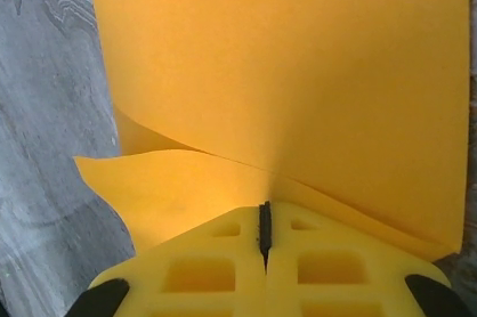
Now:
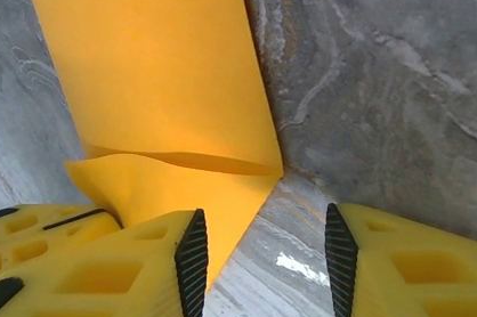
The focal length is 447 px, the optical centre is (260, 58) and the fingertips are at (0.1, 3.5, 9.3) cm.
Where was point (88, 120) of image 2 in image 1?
[135, 93]
